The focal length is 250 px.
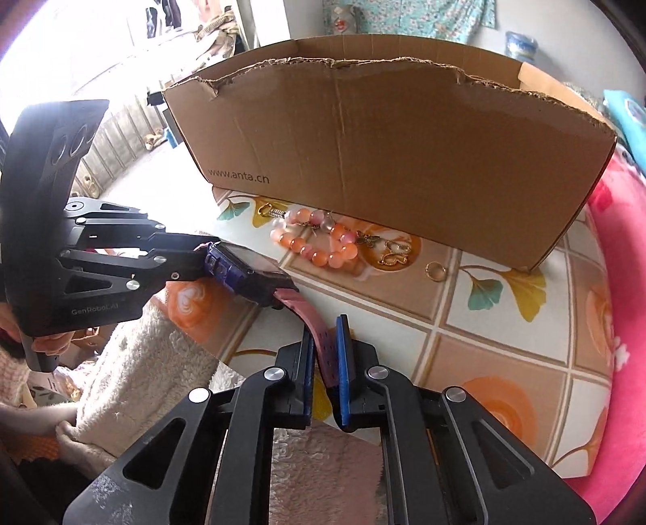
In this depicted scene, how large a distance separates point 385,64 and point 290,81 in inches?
1.81

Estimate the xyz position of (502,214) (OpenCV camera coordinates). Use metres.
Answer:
(0.087, -0.026, 0.102)

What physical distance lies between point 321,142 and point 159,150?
2235mm

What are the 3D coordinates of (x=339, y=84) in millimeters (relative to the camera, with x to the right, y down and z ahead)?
(4, -77, 85)

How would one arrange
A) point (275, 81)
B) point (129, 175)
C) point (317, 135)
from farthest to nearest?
point (129, 175) > point (317, 135) > point (275, 81)

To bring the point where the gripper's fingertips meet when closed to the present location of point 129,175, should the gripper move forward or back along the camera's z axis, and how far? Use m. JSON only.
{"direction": "forward", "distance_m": 1.314}

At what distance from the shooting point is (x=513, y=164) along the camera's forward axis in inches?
3.06

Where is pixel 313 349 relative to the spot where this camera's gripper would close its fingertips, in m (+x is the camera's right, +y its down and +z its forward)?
(-0.007, -0.005, -0.039)

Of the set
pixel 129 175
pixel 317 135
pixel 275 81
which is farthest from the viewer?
pixel 129 175

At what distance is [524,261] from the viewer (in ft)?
0.377

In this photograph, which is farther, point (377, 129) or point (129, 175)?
point (129, 175)

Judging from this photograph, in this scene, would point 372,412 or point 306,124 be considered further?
point 306,124

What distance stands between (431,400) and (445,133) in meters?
0.100

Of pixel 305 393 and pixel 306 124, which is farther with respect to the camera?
pixel 306 124

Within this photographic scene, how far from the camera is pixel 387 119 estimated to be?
92 mm

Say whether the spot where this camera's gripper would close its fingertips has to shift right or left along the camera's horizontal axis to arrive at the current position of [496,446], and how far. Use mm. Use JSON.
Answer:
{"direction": "right", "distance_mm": 42}

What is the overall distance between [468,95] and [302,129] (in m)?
0.083

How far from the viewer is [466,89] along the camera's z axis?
0.207 ft

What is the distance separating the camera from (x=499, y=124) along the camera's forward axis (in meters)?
0.067

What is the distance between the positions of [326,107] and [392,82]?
3.5 cm

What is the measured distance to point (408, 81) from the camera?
72 millimetres

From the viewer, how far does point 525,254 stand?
4.38 inches

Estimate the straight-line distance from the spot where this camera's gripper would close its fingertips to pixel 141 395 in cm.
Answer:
16.0

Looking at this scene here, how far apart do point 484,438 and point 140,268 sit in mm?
159

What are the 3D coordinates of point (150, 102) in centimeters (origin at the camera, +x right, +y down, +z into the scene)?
(-137.7, -125.0, 120.3)

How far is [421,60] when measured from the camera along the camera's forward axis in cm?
6.3

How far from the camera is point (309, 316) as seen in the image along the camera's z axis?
103mm
